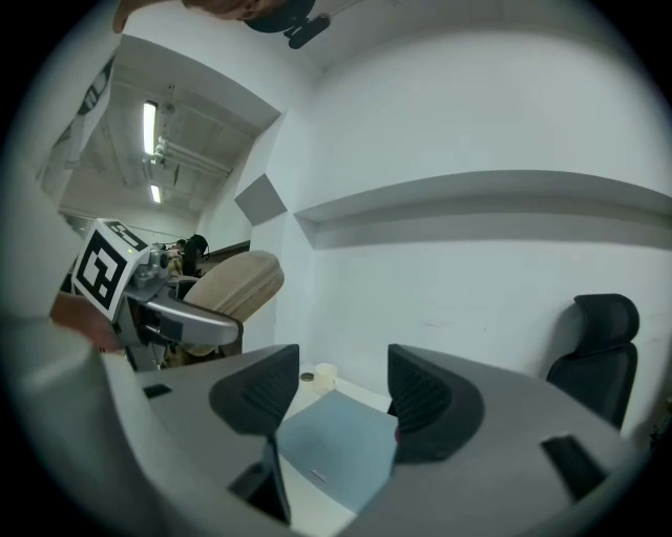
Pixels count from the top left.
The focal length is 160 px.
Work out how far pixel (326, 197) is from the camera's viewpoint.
621 mm
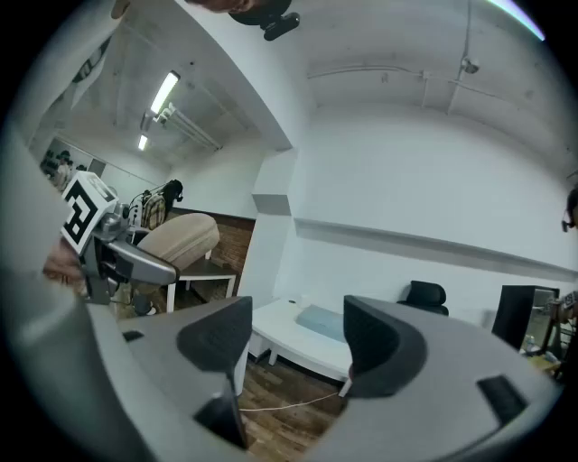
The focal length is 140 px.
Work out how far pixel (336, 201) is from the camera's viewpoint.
1124 mm
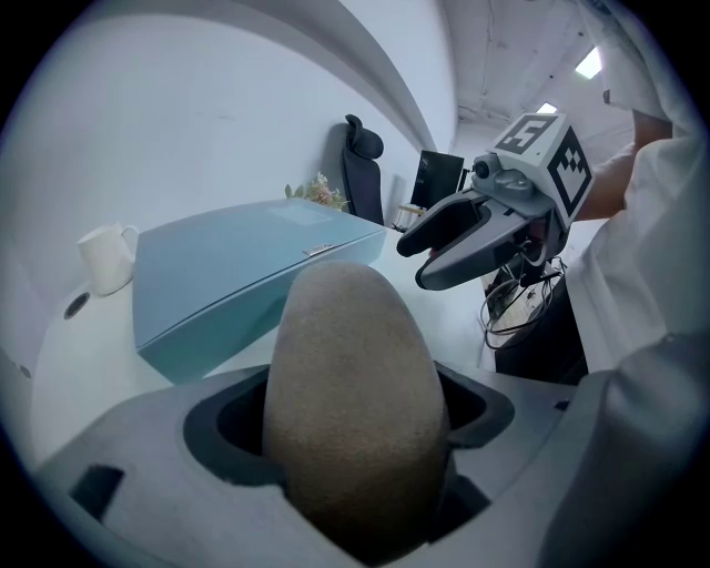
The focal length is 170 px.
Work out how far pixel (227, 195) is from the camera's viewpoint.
388 mm
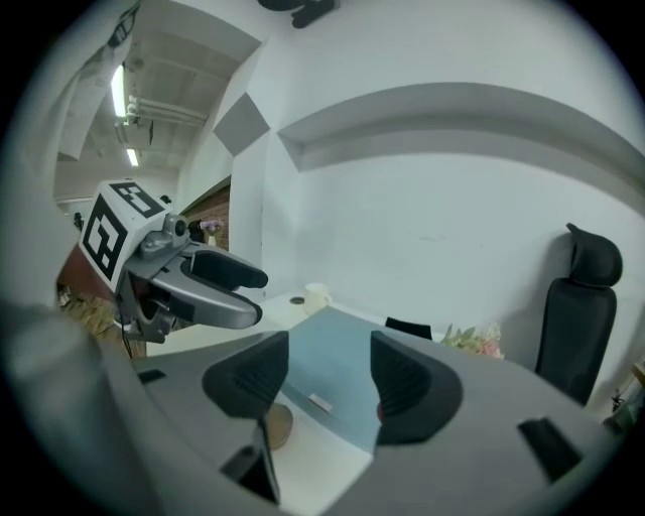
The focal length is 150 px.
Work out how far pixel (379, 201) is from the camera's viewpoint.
528 mm
